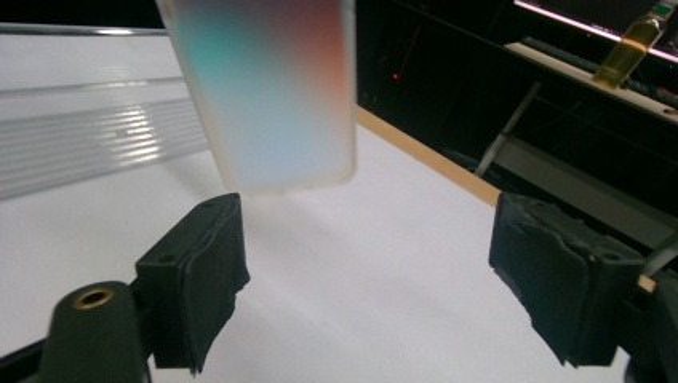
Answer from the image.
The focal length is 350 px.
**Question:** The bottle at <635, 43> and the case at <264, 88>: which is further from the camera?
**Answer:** The bottle.

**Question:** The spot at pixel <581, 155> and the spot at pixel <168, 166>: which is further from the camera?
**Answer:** The spot at pixel <581, 155>.

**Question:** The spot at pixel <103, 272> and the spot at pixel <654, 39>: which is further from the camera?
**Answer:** The spot at pixel <654, 39>.

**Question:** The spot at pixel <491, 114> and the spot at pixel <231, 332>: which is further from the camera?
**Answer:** The spot at pixel <491, 114>.

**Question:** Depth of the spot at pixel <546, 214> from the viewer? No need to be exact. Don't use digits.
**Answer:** Eighty-one millimetres.

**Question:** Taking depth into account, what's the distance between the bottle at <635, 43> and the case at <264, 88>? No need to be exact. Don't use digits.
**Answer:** One thousand two hundred twenty-seven millimetres.

